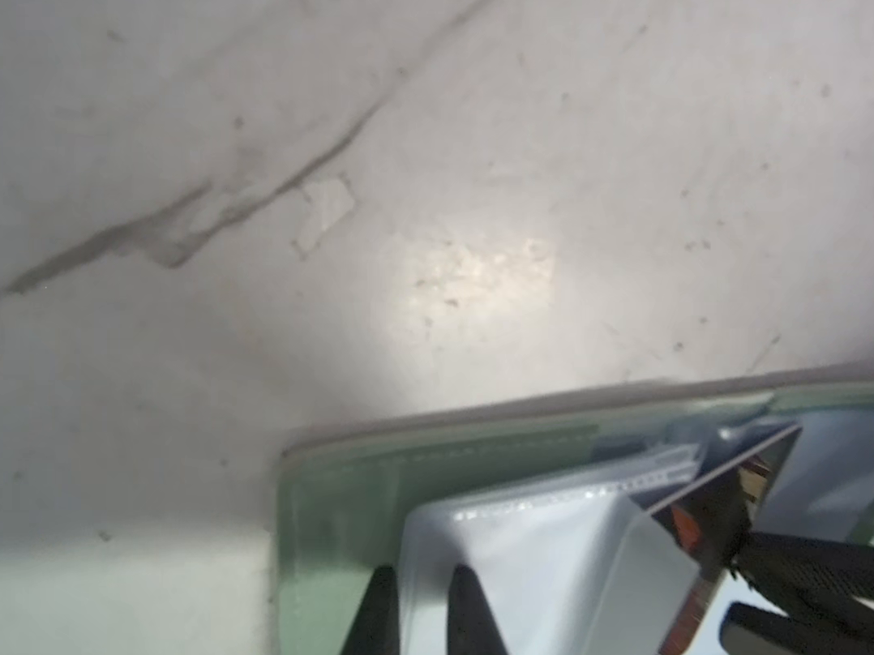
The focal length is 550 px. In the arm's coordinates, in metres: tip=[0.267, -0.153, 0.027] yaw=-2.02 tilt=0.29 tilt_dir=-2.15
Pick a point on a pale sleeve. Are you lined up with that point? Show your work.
Pale sleeve: pixel (517, 568)
Where the gripper would land: (422, 552)
Error right in the picture ≈ 0.021 m
Error up in the picture ≈ -0.013 m
Picture right, in the arm's axes = (cos(yaw), sin(yaw)) = (cos(-2.02), sin(-2.02)) = (-0.434, -0.901)
Picture up, in the arm's axes = (-sin(yaw), cos(yaw)) = (0.901, -0.434)
Move = error right × picture right + error up × picture up = 0.021 × (-0.434, -0.901) + (-0.013) × (0.901, -0.434) = (-0.021, -0.013) m
Target = tip + move = (0.267, -0.153) + (-0.021, -0.013) = (0.246, -0.166) m
Length of the move = √((-0.021)² + (-0.013)²) = 0.025 m
Lined up (within 0.02 m)? 0.025 ≥ 0.02, so no
